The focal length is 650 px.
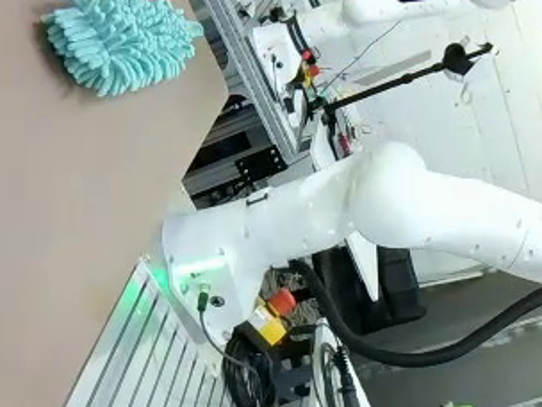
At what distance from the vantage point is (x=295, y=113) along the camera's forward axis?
2155 mm

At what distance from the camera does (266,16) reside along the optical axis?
88.27 inches

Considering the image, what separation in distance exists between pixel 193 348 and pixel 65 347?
1.655 ft

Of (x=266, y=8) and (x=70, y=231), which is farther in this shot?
(x=266, y=8)

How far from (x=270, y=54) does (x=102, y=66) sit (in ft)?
4.717

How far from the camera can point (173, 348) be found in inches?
34.55

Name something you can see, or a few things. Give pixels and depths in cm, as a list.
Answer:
- duster [120,34]: 62.1 cm

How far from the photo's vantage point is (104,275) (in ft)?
1.743

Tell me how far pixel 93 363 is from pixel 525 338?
3534mm

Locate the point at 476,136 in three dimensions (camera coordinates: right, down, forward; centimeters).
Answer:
(117.3, -39.5, 356.9)

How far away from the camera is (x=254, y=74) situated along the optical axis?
194.2 centimetres

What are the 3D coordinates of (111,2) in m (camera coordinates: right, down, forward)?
(-0.158, -0.204, 0.620)

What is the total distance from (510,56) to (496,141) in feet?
1.709

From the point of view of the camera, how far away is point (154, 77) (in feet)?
2.286

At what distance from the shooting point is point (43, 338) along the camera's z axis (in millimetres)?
431

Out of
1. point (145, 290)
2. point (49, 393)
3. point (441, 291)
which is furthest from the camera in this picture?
point (441, 291)

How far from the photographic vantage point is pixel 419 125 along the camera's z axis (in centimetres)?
357.4

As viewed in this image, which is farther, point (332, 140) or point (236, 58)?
point (332, 140)
